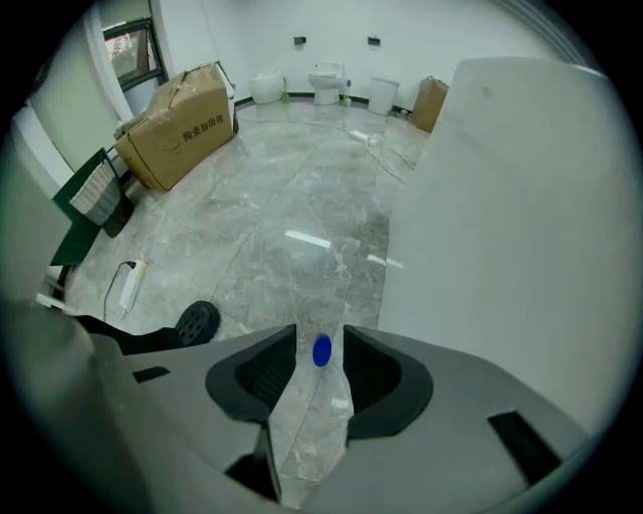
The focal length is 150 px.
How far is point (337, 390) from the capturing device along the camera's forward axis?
1.049 feet

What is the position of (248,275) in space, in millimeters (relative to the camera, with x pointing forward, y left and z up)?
(459, 233, -73)

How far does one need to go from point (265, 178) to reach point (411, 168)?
875 millimetres

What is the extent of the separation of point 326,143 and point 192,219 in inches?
36.39

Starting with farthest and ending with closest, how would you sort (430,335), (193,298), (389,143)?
(389,143), (193,298), (430,335)

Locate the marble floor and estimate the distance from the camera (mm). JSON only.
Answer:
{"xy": [301, 192], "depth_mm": 643}

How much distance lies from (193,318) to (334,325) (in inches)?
15.59

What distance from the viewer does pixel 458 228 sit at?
0.178m

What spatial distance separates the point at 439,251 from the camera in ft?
0.718

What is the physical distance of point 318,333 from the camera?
39.0cm

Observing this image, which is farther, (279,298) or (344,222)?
(344,222)

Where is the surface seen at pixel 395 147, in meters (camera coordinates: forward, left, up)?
(0.949, -0.566, 0.807)

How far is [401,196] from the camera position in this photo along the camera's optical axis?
51.1 cm

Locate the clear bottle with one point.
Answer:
[313, 423]

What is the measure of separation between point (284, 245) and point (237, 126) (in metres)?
1.272

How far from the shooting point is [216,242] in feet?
1.683

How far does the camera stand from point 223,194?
0.640 metres

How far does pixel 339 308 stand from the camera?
0.424 meters

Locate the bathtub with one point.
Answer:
(502, 202)

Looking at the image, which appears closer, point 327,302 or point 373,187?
point 327,302
